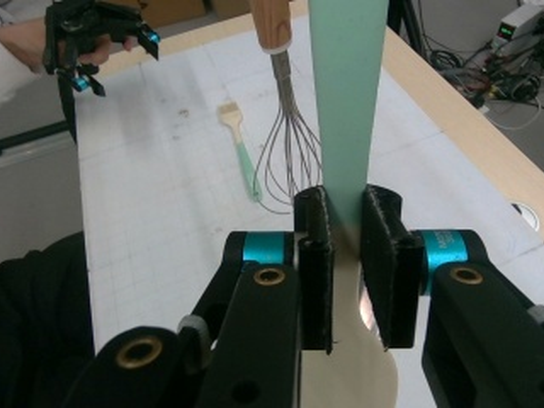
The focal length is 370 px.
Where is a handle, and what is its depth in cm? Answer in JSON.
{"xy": [279, 33], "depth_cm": 19.3}
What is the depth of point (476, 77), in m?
1.51
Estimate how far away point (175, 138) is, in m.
0.56
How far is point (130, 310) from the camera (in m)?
0.41
